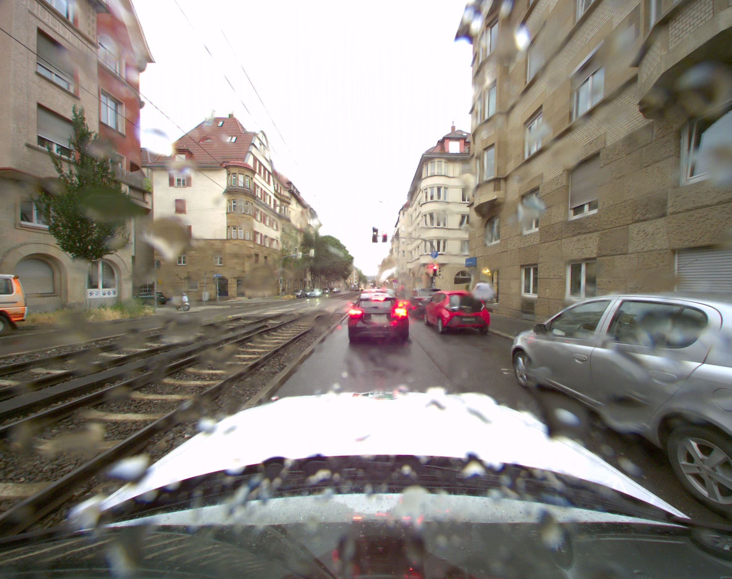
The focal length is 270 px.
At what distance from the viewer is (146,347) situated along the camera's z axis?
25.3 feet

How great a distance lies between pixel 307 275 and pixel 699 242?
66.4 m

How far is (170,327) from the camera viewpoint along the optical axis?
10.3 meters

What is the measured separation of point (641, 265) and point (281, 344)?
9.83 m

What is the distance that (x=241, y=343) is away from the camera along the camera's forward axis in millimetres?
8000

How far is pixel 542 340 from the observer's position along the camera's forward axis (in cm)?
375

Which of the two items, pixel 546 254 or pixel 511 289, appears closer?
pixel 546 254

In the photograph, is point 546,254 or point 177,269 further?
point 177,269

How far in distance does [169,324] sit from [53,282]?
829 cm

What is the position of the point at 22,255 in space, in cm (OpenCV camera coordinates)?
(-1615, -147, 1269)

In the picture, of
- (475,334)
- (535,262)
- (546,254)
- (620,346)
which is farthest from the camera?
(535,262)

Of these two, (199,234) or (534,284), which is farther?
(199,234)

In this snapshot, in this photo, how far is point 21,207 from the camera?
12.7m

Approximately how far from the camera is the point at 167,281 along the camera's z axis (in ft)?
114

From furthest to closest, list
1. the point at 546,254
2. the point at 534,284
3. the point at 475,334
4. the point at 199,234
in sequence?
the point at 199,234 → the point at 534,284 → the point at 546,254 → the point at 475,334

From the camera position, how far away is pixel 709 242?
18.1 feet

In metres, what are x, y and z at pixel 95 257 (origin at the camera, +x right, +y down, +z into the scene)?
(-12.53, -1.34, 12.47)

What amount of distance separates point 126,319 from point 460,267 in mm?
31363

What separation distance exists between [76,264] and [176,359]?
15014 mm

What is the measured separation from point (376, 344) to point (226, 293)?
33193 mm

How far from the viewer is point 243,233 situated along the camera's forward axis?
113 feet

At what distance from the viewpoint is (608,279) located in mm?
7879

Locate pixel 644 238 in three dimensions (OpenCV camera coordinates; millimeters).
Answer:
(6836, -1227, 6861)
